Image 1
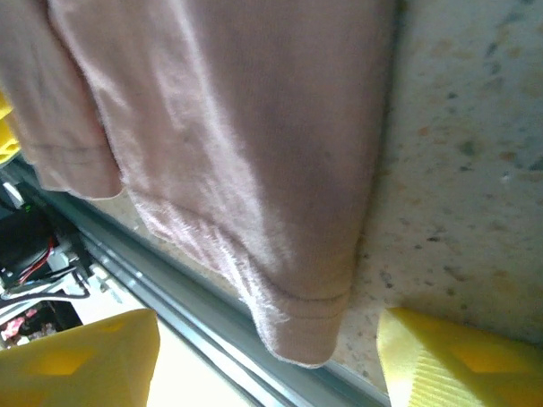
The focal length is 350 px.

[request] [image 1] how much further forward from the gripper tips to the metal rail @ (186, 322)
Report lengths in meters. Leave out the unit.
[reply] 0.097
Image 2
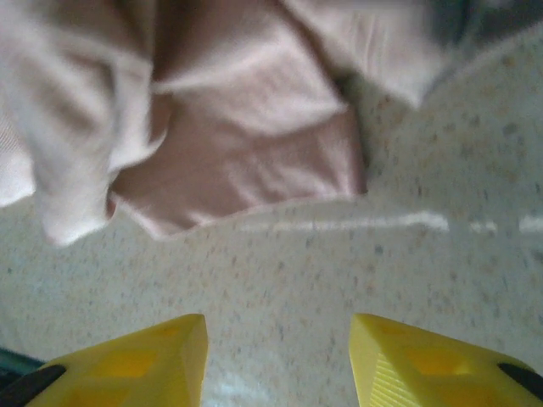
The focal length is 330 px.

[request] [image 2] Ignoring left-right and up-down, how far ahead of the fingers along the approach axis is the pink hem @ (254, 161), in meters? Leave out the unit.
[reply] 0.060
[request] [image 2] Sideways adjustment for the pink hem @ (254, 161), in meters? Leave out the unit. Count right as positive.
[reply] -0.009
